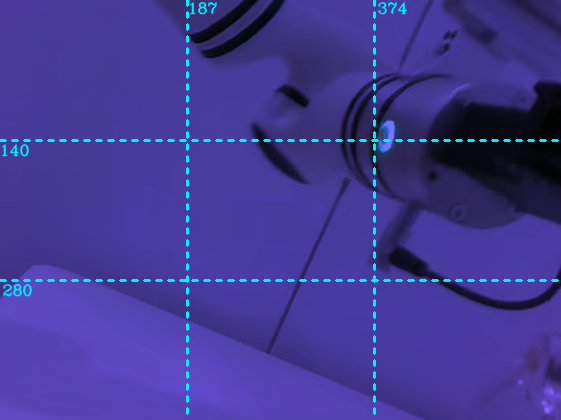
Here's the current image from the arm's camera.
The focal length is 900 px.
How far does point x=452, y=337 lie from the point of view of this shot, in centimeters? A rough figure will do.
About 79 centimetres.

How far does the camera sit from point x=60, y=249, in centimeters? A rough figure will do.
About 76 centimetres.

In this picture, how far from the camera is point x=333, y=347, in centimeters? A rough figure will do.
About 78 centimetres.

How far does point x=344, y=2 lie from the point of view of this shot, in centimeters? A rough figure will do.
About 72 centimetres.

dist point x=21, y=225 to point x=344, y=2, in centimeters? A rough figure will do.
About 32 centimetres.

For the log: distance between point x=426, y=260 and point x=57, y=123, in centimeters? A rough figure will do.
About 33 centimetres.

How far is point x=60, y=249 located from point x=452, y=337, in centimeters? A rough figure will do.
About 34 centimetres.

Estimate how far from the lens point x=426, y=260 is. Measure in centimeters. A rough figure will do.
About 77 centimetres.

